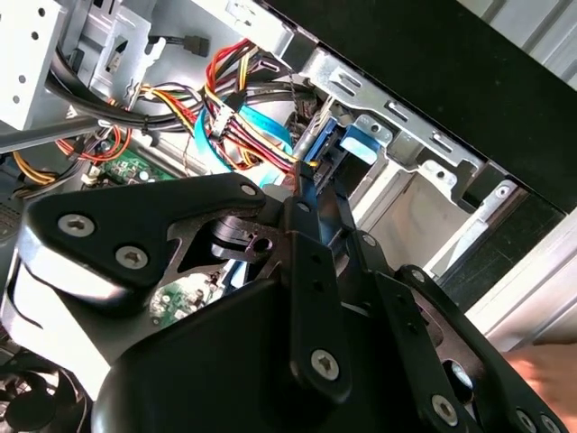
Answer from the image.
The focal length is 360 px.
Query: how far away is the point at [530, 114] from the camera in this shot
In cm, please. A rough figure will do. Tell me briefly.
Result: The point at [530, 114] sits 13 cm from the camera.
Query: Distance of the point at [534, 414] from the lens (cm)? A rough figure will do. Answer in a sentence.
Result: The distance between the camera and the point at [534, 414] comes out to 8 cm.
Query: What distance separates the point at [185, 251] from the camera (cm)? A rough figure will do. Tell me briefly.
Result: The point at [185, 251] sits 10 cm from the camera.
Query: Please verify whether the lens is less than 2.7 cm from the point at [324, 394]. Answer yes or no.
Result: No
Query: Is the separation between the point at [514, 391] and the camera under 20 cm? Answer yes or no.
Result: Yes
